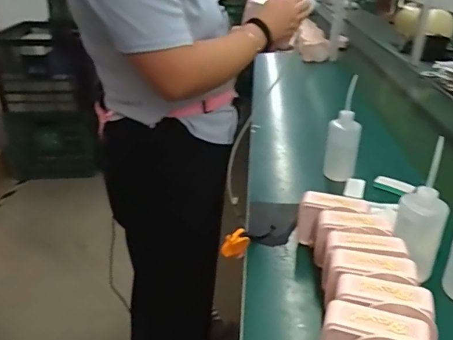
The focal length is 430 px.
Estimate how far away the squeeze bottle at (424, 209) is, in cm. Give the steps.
Opposite edges: (442, 136), (420, 282)
Physical span: about 24.5 cm
Apparent span = sqrt((442 - 420)^2 + (282 - 136)^2) = 148 px
Depth = focal length * physical span / apparent span = 430 * 24.5 / 148 = 71.2 cm
